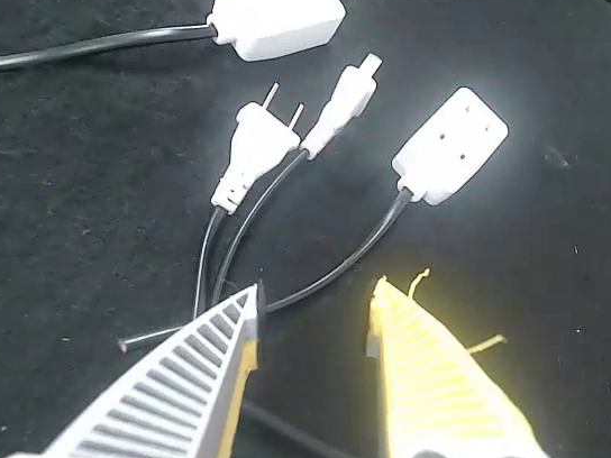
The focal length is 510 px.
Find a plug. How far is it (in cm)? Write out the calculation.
Location: (462, 135)
Opposite edges: (422, 127), (472, 175)
Apparent size = sqrt((472 - 422)**2 + (175 - 127)**2) = 69 px
Physical size ~ 2.9 cm
Distance from the camera = focal length * physical size / apparent size = 510 * 2.9 / 69 = 21.4 cm
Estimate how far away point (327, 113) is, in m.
0.201
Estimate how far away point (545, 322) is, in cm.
22.3
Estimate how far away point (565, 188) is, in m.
0.262
